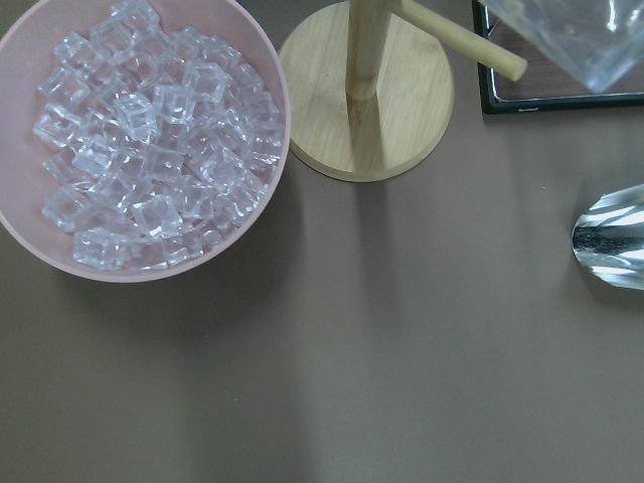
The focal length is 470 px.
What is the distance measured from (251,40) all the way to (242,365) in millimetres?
241

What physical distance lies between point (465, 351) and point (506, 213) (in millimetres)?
116

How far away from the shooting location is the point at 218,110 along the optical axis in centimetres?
33.0

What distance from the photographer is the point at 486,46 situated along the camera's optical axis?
21.8 cm

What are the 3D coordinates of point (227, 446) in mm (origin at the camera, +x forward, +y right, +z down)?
(364, -75, 162)

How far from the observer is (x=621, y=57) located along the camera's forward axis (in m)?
0.14

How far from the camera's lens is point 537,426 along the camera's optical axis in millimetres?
363

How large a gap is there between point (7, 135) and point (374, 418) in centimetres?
33.3

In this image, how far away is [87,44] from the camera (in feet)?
1.07

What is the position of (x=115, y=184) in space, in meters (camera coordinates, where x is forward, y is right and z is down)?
(0.334, -0.149, -0.040)

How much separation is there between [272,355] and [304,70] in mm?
232

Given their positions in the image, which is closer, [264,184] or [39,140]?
[264,184]

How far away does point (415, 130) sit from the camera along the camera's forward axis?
0.37m

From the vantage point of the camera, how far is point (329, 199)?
15.00 inches

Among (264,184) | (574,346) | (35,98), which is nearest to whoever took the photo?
(264,184)

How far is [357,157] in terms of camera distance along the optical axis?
37.3cm

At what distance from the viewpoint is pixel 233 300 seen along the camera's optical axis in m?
0.37

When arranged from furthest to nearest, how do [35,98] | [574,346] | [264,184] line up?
[574,346] → [35,98] → [264,184]

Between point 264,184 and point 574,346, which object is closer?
point 264,184

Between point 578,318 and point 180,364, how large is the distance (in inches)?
12.54

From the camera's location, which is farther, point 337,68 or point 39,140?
point 337,68

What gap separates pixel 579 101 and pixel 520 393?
240 millimetres

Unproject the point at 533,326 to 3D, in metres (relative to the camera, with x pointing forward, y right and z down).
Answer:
(0.370, 0.167, 0.069)
